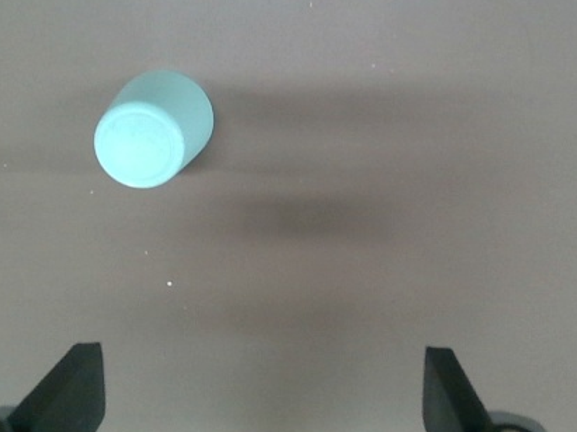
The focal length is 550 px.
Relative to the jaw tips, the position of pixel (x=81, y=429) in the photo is lower.
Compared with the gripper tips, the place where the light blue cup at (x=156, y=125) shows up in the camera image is higher.
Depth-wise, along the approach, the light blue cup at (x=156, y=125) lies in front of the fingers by 0.180 metres.
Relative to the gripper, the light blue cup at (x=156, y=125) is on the left.
